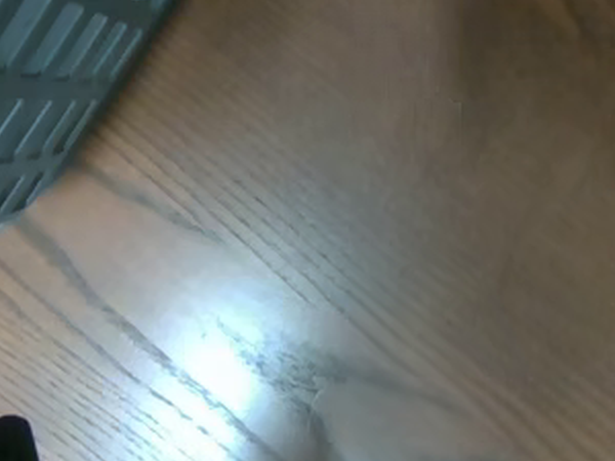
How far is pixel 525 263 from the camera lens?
31.8 cm

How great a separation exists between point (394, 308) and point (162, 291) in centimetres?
11.6

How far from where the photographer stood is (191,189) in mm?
331

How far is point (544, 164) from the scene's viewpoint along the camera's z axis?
0.311m

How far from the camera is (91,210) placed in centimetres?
33.8

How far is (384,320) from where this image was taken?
0.329m

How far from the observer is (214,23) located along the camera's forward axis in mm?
320

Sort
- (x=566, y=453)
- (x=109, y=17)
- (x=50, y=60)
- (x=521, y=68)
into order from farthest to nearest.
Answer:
1. (x=566, y=453)
2. (x=521, y=68)
3. (x=109, y=17)
4. (x=50, y=60)

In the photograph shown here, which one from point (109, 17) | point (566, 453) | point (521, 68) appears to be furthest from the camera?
point (566, 453)

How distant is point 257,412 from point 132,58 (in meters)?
0.184

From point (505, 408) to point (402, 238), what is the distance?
0.330ft

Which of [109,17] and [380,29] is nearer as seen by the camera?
[109,17]

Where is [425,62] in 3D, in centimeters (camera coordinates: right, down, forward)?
(5.6, -8.0, 31.1)

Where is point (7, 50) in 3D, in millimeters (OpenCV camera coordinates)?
(-90, -55, 206)

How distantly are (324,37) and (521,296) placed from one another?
15.7 centimetres

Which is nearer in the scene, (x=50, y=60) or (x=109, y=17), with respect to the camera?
(x=50, y=60)

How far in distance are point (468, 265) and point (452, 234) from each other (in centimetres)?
1.7

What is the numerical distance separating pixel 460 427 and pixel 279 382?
9.4 cm

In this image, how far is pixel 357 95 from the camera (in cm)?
31.6

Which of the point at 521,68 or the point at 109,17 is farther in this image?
the point at 521,68

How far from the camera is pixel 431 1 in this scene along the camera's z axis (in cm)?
30.7

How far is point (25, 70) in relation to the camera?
0.739 ft

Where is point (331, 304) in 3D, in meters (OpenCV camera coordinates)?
(0.012, 0.036, 0.331)
